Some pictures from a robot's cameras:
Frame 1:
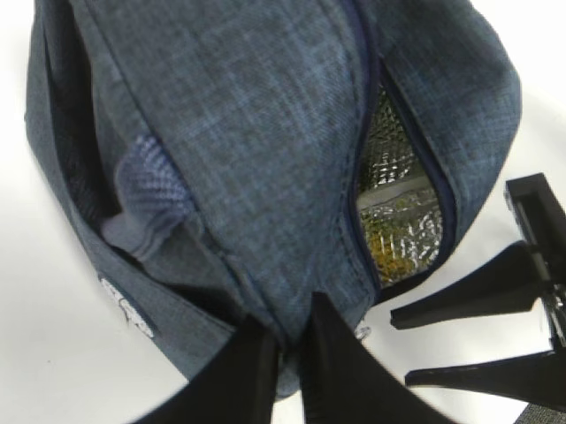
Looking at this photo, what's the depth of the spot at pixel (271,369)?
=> The camera is 0.078 metres from the spot at pixel (271,369).
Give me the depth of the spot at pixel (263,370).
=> Estimated at 0.079 metres.
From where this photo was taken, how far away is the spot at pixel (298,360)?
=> It's roughly 0.098 metres from the lens.
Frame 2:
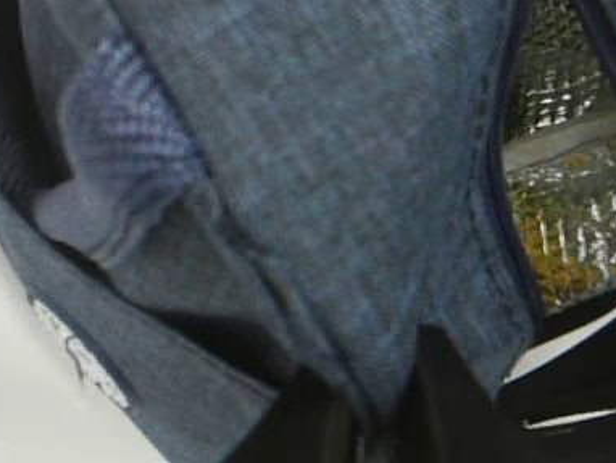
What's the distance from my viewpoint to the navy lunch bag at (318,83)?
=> It's about 0.097 metres away.
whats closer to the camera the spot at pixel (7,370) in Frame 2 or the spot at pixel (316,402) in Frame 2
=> The spot at pixel (316,402) in Frame 2, it seems.
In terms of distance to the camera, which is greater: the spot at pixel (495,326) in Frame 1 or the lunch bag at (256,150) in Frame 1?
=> I'd go with the spot at pixel (495,326) in Frame 1.
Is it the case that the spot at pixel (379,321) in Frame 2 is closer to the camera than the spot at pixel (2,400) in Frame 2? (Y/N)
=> Y
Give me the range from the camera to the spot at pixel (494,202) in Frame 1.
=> About 0.347 metres.
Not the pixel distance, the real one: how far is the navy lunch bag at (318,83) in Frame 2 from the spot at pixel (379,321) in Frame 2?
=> It comes to 0.031 metres.
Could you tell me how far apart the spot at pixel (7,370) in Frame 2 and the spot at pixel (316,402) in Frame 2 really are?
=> The distance is about 0.194 metres.
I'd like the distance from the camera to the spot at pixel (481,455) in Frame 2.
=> I'd estimate 0.081 metres.
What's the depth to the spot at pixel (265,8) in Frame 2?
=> Close to 0.097 metres.
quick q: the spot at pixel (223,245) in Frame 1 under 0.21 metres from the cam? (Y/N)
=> Y
